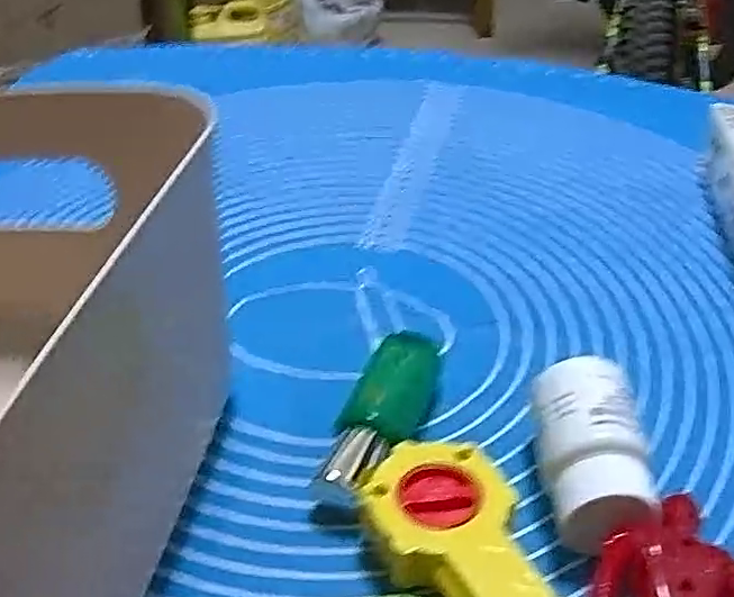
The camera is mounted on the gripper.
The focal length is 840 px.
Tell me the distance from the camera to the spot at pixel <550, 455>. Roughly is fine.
Somewhere near 27 centimeters.
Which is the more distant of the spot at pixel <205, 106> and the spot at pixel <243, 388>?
The more distant is the spot at pixel <243, 388>.
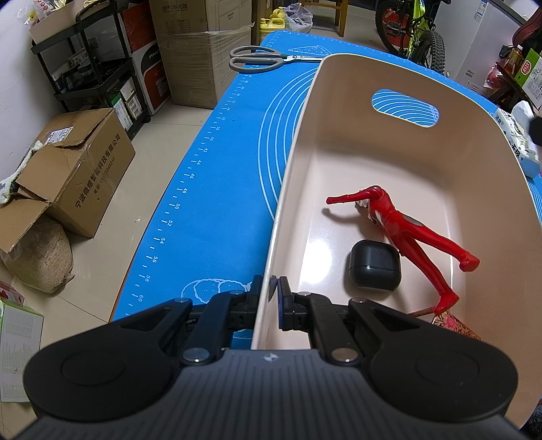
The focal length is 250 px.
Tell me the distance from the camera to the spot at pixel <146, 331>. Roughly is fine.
Somewhere near 6 centimeters.
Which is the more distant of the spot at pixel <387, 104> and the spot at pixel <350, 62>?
The more distant is the spot at pixel <387, 104>.
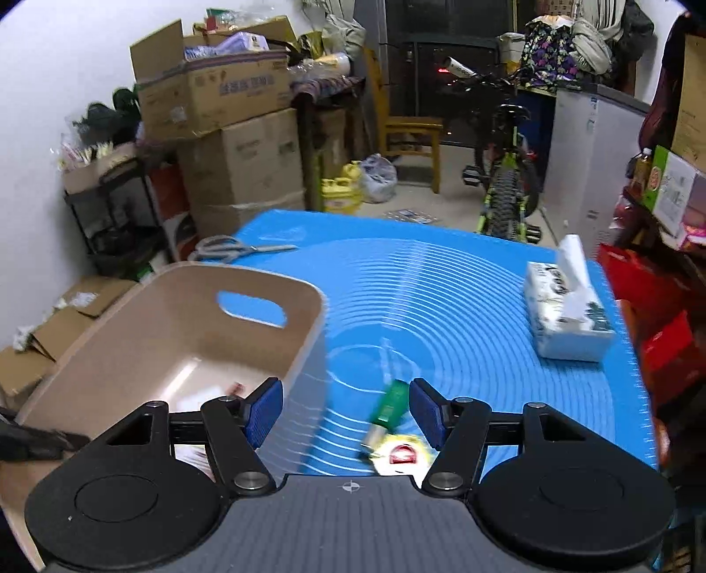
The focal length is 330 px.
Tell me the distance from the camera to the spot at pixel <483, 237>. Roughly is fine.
Somewhere near 56 centimeters.
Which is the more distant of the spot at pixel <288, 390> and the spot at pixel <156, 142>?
The more distant is the spot at pixel <156, 142>.
